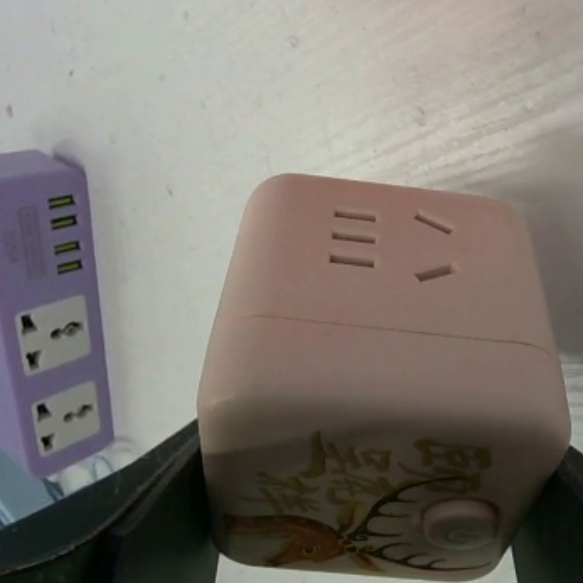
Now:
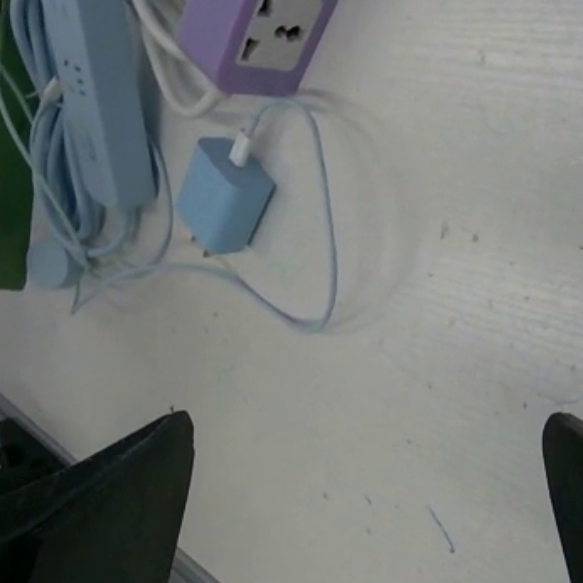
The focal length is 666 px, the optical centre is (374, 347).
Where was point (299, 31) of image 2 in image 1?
[87, 406]
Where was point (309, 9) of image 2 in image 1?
[84, 391]
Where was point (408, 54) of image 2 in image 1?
[158, 405]
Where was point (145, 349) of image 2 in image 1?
out of view
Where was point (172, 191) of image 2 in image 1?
hidden
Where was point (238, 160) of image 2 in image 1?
hidden
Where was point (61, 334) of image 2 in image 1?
out of view
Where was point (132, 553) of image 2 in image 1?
on the gripper
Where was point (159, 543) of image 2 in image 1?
on the gripper
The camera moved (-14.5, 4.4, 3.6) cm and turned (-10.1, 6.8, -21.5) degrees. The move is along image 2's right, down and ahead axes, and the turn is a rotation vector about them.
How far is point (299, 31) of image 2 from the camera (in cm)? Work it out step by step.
Match in image 1: (87, 406)
Lens distortion: small
Corrected for the turn = (87, 406) rotated by (10.1, -6.8, 21.5) degrees = (5, 157)
Parallax in x = 5 - 299 = -294 px
Pixels from centre = 5 - 374 = -369 px
Depth = (focal length * move right - pixels from centre * move ahead) / parallax = (666 * (-14.5) - (-369) * 3.6) / (-294) = (-9657 - (-1328.4)) / (-294) = -8328.6 / (-294) = 28.3 cm
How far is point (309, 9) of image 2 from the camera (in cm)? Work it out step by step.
Match in image 1: (84, 391)
Lens distortion: small
Corrected for the turn = (84, 391) rotated by (10.1, -6.8, 21.5) degrees = (7, 141)
Parallax in x = 7 - 309 = -302 px
Pixels from centre = 7 - 374 = -367 px
Depth = (focal length * move right - pixels from centre * move ahead) / parallax = (666 * (-14.5) - (-367) * 3.6) / (-302) = (-9657 - (-1321.2)) / (-302) = -8335.8 / (-302) = 27.6 cm
